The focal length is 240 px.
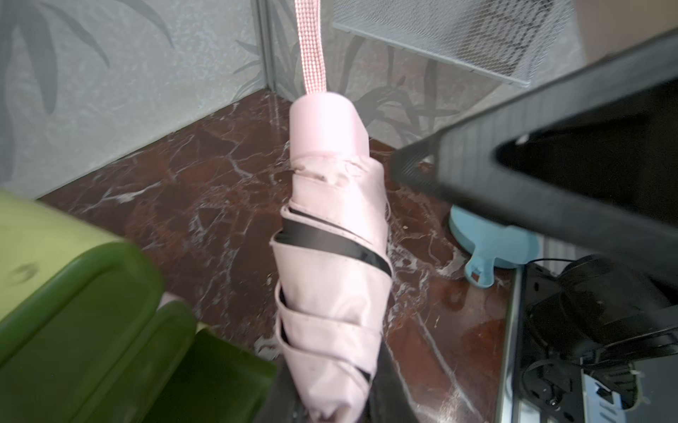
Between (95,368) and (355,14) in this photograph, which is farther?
(355,14)

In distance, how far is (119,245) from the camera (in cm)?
12.2

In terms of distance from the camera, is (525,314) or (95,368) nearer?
(95,368)

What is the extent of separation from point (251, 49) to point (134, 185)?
456 millimetres

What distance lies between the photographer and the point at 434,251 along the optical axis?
1.302 ft

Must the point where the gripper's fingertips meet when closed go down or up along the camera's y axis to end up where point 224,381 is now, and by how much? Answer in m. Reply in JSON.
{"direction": "down", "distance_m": 0.121}

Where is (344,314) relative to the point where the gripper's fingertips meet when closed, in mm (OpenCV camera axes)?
(2, -24, -31)

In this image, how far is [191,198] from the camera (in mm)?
417

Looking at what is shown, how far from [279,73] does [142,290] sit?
71.8cm

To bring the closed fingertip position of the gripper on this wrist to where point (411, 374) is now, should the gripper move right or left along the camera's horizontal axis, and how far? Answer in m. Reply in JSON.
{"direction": "right", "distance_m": 0.089}

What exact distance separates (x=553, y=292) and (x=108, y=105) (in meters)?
0.812

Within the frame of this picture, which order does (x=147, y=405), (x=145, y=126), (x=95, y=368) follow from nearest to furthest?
(x=95, y=368), (x=147, y=405), (x=145, y=126)

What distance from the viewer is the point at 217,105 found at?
2.072 feet

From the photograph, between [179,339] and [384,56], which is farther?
[384,56]

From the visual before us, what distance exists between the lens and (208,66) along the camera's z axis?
57.4 centimetres

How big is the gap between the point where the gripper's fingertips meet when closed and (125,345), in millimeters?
140

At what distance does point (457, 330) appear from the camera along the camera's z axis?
32.2 cm

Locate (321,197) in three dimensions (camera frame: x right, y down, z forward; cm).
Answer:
(-0.5, -0.4, 7.7)

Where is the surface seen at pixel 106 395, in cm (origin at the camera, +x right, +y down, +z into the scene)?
(-13.9, 10.4, 14.2)

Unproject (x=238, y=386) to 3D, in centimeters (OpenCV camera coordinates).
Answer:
(-10.5, 17.5, 25.2)

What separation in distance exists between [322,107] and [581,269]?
0.325 m

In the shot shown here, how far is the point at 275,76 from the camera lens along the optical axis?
2.367 ft

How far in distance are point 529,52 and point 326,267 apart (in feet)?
1.499

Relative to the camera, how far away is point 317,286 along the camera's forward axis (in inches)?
2.63

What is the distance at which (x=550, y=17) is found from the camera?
0.328 m

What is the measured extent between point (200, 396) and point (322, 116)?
298 millimetres

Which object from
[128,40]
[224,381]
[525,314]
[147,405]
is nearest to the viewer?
[147,405]
